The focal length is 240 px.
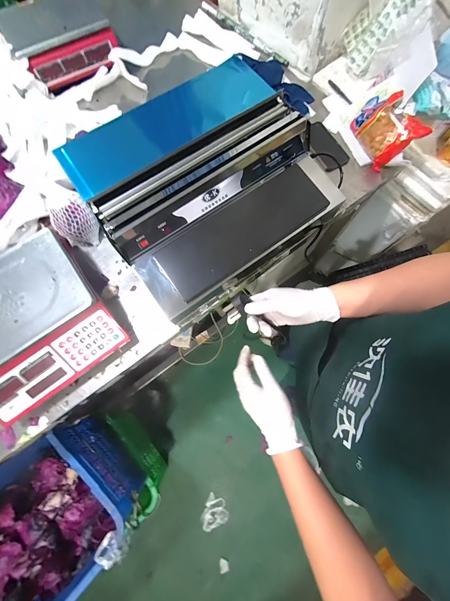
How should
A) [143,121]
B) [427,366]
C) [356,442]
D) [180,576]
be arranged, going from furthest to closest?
[180,576]
[143,121]
[356,442]
[427,366]

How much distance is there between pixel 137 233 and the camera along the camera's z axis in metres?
0.485

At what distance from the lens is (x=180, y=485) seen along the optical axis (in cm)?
114.4

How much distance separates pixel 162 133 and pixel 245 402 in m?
0.638

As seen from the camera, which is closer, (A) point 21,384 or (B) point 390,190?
(A) point 21,384

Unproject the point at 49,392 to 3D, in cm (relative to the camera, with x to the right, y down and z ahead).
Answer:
(-36.6, 19.3, 49.5)

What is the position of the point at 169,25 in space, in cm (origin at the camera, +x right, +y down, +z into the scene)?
(-18.2, -90.4, 78.1)

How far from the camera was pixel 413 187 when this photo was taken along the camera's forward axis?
2.346 ft

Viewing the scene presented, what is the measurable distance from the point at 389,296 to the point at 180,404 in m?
1.160

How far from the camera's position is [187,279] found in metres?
0.615

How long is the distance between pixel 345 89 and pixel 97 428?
144.6cm

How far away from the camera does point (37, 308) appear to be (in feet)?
1.544

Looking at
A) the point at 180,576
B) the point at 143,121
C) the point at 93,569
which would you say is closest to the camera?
the point at 143,121

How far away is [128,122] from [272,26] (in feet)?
1.963

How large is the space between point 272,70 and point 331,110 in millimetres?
242

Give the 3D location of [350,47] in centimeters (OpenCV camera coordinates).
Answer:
(39.2, -79.2, 74.3)

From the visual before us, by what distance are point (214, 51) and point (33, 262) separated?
0.891 m

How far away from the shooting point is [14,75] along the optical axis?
0.667 m

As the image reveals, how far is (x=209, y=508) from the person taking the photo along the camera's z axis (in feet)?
3.638

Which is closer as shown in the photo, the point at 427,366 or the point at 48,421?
the point at 427,366

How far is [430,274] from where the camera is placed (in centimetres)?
32.2

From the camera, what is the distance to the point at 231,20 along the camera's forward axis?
82.3cm

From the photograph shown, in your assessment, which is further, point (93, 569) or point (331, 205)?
point (93, 569)
